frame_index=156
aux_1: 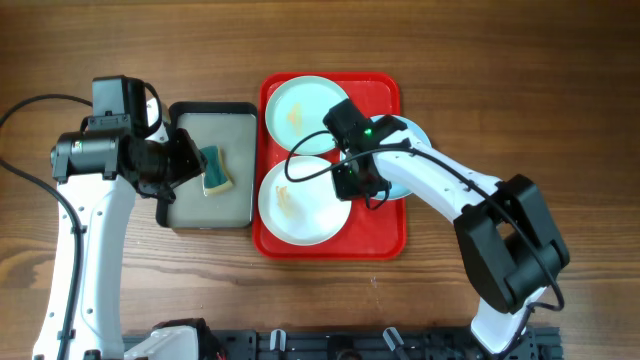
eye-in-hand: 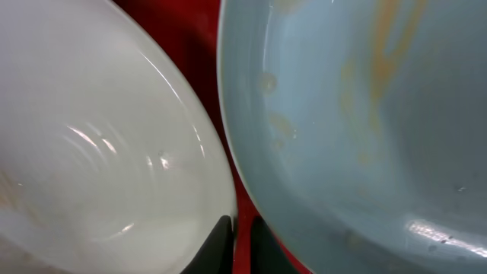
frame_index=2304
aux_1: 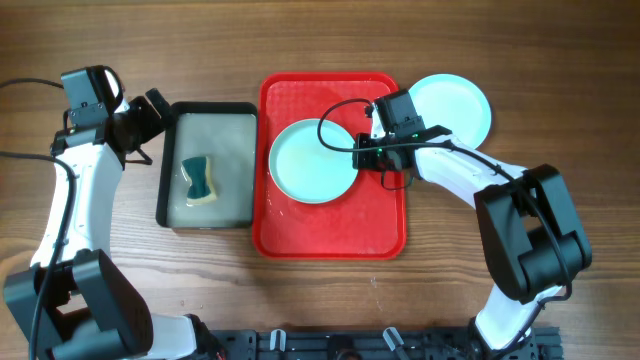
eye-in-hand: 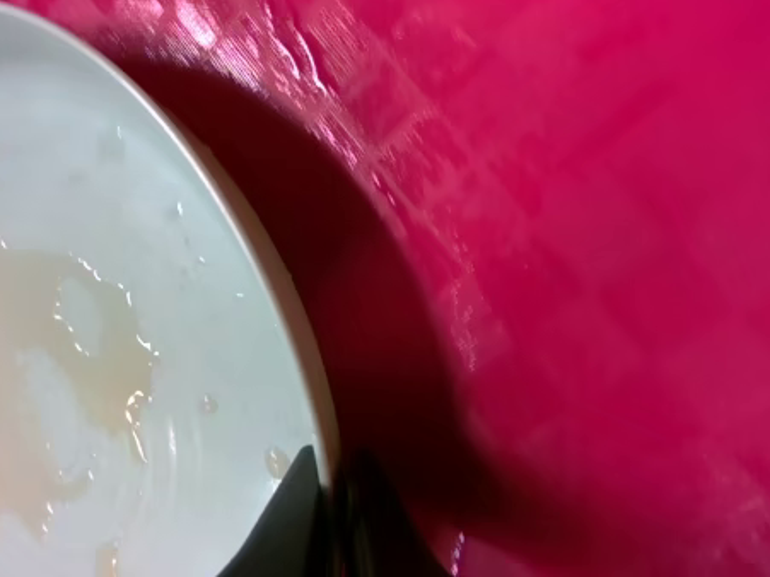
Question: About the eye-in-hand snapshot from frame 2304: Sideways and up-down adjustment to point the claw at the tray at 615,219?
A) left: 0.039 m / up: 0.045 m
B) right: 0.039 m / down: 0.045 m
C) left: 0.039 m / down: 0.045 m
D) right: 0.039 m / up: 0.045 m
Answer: D)

